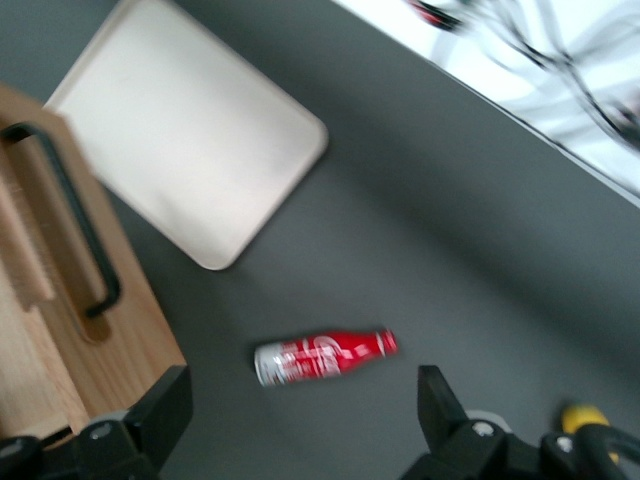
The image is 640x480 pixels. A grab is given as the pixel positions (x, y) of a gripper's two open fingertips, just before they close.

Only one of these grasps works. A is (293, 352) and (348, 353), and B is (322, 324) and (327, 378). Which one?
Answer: B

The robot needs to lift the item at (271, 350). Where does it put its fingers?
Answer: [[321, 326], [333, 375]]

